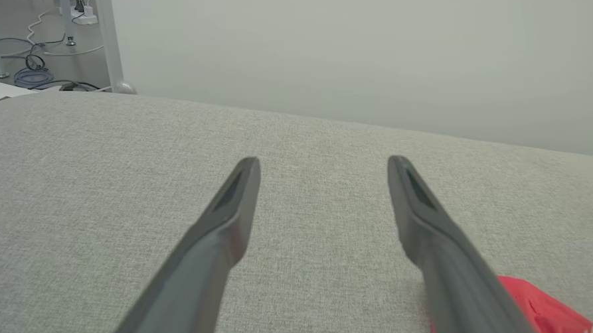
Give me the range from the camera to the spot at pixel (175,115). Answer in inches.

about 15.0 inches

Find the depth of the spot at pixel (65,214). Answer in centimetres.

about 24.4 centimetres

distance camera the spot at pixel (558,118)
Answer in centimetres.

about 63.8 centimetres

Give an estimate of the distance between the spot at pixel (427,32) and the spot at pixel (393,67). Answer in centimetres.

about 8.5 centimetres

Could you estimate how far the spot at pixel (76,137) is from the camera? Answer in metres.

about 0.320 metres

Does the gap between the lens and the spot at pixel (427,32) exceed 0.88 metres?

no

